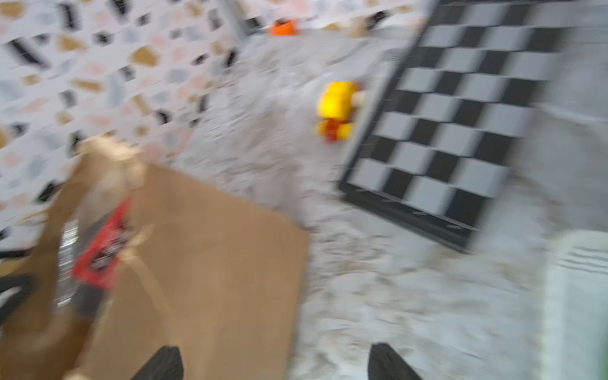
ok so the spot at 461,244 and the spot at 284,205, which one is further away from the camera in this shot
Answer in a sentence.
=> Checking the spot at 461,244 against the spot at 284,205, the farther from the camera turns out to be the spot at 284,205.
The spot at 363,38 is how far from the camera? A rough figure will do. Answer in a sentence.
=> From the viewpoint of this photo, the spot at 363,38 is 0.58 m away.
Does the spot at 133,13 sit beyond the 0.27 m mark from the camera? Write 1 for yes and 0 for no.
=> 1
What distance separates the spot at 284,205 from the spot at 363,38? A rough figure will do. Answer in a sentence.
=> The straight-line distance between the spot at 284,205 and the spot at 363,38 is 0.36 m.
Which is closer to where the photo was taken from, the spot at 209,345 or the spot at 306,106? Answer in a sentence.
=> Of the spot at 209,345 and the spot at 306,106, the camera is closer to the spot at 209,345.
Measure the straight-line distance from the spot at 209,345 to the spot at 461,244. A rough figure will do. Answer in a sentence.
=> The direct distance between the spot at 209,345 and the spot at 461,244 works out to 0.30 m.
